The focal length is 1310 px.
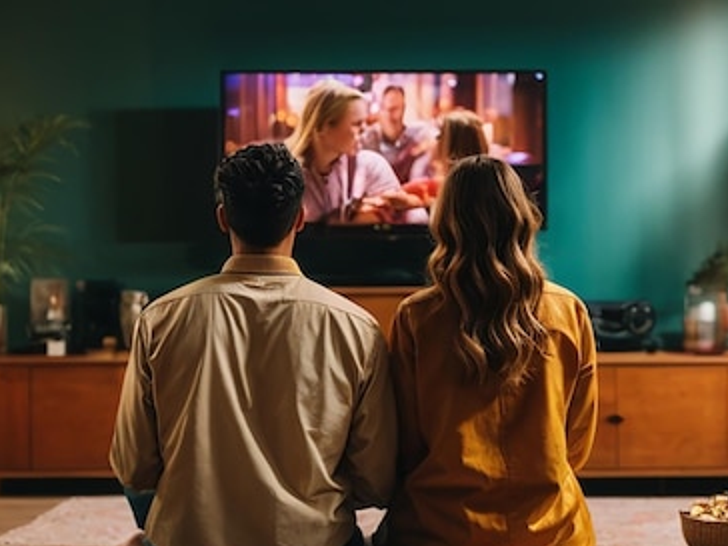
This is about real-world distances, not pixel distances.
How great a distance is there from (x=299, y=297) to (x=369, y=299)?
2114mm

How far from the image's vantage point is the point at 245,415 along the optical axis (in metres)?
2.90

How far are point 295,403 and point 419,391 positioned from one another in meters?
0.30

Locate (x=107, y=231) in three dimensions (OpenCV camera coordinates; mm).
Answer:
(-1089, -178, 5553)

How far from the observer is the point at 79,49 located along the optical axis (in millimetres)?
5564

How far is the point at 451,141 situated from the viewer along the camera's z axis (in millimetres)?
5194

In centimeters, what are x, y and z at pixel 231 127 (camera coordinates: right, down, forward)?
(-53, -58, 524)

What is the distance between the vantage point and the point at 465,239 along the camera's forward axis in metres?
2.97

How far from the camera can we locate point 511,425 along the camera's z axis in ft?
9.71

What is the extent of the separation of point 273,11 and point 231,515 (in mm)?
3105

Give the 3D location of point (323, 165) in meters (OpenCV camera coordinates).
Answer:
(-0.16, -0.43, 5.25)

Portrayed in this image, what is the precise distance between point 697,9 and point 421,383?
3139 mm

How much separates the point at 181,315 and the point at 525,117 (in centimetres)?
264

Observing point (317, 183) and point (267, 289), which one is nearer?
point (267, 289)

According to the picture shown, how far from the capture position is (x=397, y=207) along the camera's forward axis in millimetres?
5260

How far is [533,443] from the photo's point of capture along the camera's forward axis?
2.95 m

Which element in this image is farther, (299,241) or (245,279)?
(299,241)

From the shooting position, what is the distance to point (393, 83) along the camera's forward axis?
17.1 feet

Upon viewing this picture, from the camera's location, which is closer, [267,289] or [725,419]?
[267,289]

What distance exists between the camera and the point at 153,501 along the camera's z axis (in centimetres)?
304

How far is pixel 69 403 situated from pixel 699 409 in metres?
2.38
